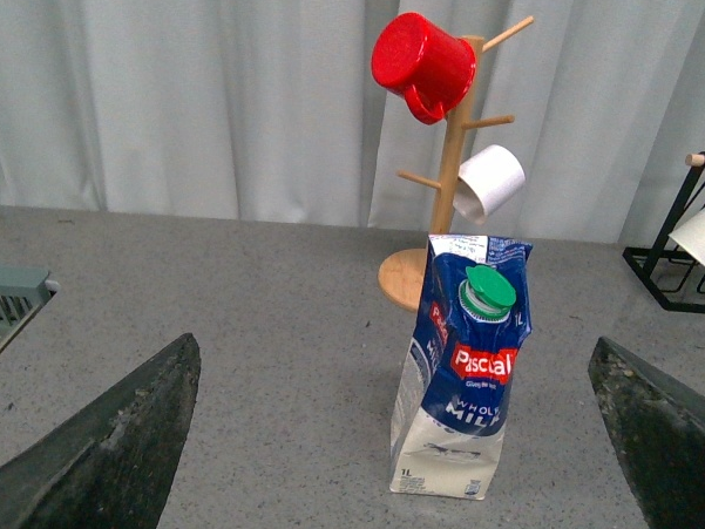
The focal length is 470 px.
Question: Depth of pixel (662, 134) from the viewer?
Answer: Close to 25.6 in.

Question: Depth of pixel (187, 359) from the viewer?
Answer: Close to 3.6 in.

Question: Depth of pixel (68, 264) from the viewer?
Answer: Close to 23.2 in.

Question: Depth of pixel (466, 320) from the viewer?
Answer: Close to 10.5 in.

Question: Depth of pixel (621, 231) from the viewer?
Answer: Close to 28.8 in.

Question: Depth of pixel (616, 309) from the viewer?
Answer: Close to 23.0 in.

